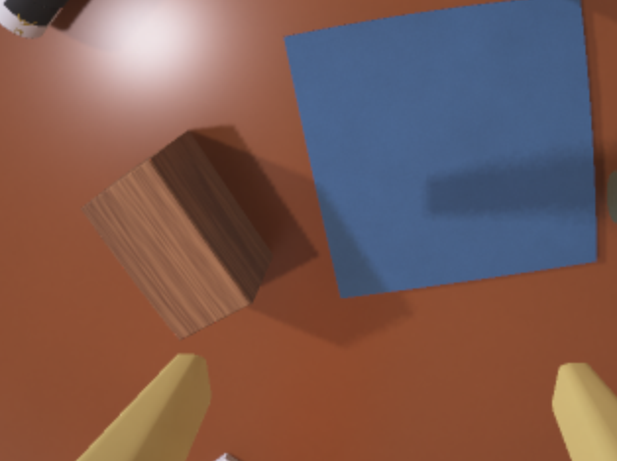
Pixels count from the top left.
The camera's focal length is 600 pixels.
Given the block at (181, 238) and the surface at (319, 328), the farther one from the lens is the surface at (319, 328).
The estimated distance from the surface at (354, 12) to the tile at (450, 142) is 6 cm.
The segment joining the block at (181, 238) and the surface at (232, 283) has a length of 2 cm.
